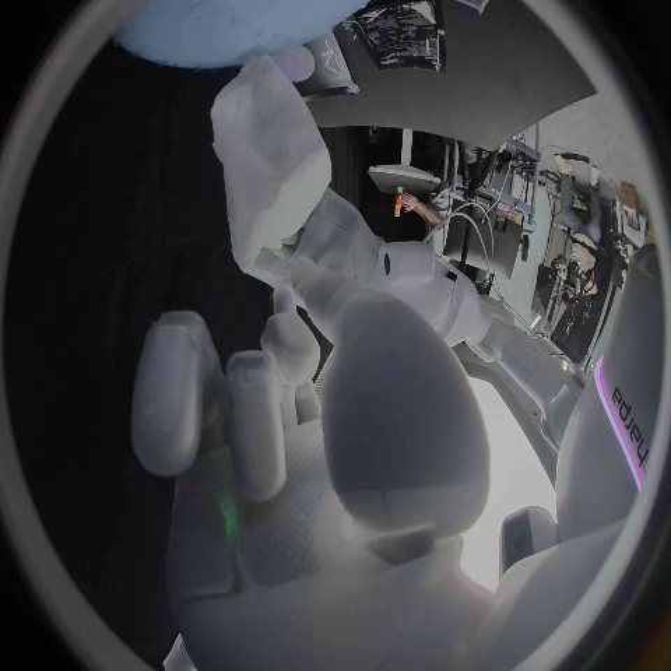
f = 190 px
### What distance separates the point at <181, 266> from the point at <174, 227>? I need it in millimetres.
107

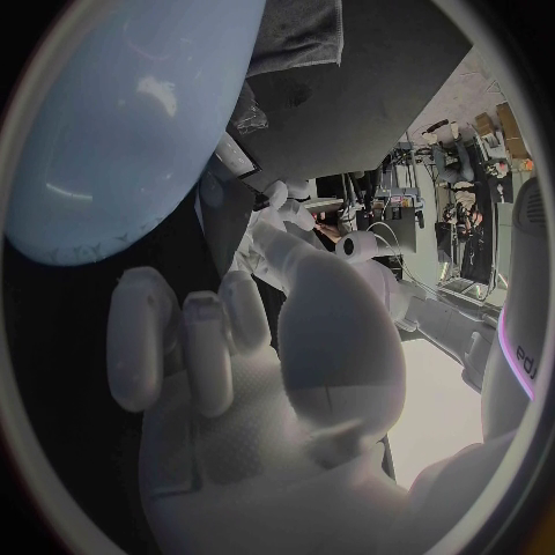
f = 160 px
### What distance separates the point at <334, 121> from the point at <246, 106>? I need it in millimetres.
197

